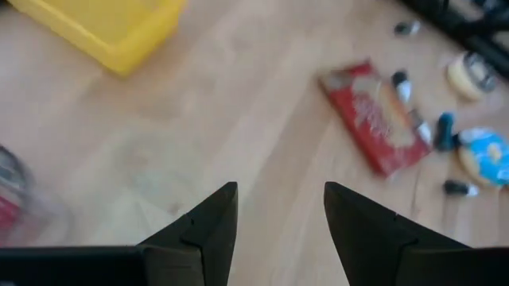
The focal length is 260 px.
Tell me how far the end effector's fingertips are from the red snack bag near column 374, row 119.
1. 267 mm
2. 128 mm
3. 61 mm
1. 267 mm
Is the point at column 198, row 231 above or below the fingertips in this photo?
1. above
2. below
2. below
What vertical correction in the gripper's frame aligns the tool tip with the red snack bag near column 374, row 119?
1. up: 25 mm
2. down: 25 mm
2. down: 25 mm
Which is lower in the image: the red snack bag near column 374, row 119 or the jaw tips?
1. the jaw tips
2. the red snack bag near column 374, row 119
1. the jaw tips
